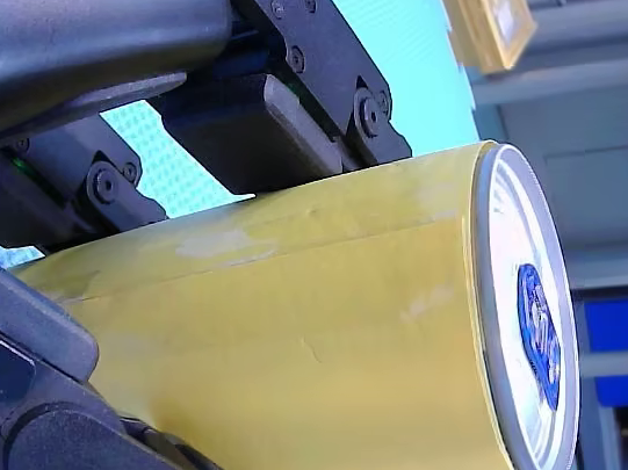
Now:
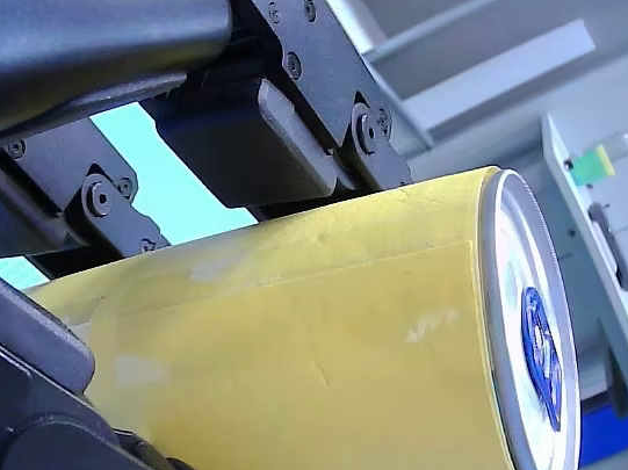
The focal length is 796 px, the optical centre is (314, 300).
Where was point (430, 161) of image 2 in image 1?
[559, 18]
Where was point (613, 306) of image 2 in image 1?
out of view
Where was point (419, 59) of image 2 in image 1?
out of view
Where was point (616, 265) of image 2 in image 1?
out of view
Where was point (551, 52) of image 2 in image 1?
out of view
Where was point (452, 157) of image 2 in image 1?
[580, 19]
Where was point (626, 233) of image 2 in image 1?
out of view
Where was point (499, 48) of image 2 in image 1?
out of view
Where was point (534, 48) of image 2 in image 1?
out of view
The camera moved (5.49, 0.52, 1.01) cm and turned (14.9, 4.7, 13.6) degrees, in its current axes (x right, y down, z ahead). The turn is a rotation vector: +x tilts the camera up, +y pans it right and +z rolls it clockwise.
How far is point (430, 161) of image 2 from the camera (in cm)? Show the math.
Match in image 1: (559, 18)
Lens distortion: too large to triangulate
Depth by eye ≈ 223.7 cm
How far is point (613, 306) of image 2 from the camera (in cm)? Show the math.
Match in image 1: out of view, so can't triangulate
Depth by eye ≈ 148.9 cm
